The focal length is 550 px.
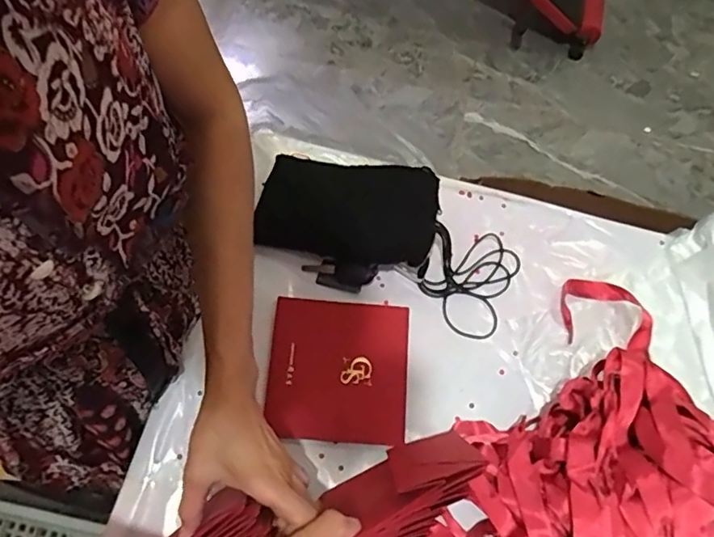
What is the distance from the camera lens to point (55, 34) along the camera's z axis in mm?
246

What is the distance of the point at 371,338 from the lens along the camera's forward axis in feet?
1.842

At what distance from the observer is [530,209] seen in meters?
0.631

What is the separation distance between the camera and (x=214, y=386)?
1.406 ft

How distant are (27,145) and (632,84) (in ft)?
5.832

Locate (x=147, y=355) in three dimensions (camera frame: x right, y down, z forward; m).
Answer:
(-0.180, 0.074, 0.471)

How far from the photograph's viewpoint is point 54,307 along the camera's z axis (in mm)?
322

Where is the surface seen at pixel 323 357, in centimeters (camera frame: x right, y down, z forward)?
(-3.4, 9.0, 55.6)

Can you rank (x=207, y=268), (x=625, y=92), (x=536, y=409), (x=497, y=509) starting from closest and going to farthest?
(x=207, y=268) < (x=497, y=509) < (x=536, y=409) < (x=625, y=92)

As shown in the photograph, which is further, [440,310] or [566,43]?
[566,43]

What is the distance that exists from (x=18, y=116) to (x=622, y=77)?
1799 millimetres

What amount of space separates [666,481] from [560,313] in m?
0.190

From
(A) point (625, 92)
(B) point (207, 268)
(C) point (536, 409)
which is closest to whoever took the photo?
(B) point (207, 268)

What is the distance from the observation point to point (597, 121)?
161.5 centimetres

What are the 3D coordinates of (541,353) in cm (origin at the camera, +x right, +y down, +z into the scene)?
(19.1, 8.8, 56.9)

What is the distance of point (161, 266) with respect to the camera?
463 millimetres

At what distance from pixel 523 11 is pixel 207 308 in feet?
5.223

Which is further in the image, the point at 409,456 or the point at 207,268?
the point at 409,456

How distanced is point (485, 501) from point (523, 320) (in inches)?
7.33

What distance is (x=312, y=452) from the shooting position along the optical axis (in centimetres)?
53.5

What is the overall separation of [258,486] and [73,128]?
277mm

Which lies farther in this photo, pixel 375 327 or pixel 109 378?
pixel 375 327

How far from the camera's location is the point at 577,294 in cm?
59.8
